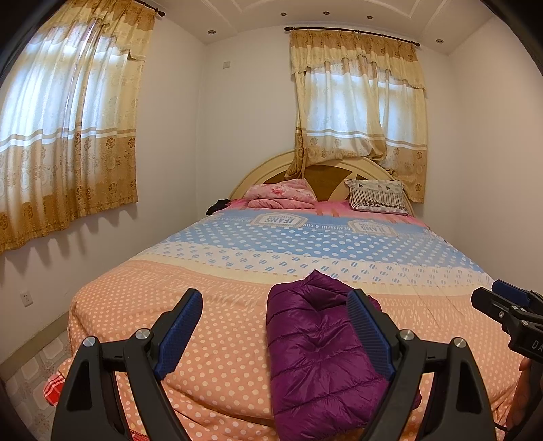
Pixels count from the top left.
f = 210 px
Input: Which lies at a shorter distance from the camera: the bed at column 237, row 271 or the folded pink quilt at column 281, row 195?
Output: That's the bed.
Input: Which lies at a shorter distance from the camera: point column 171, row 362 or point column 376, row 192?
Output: That's point column 171, row 362.
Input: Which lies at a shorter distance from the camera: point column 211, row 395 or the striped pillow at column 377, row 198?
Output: That's point column 211, row 395.
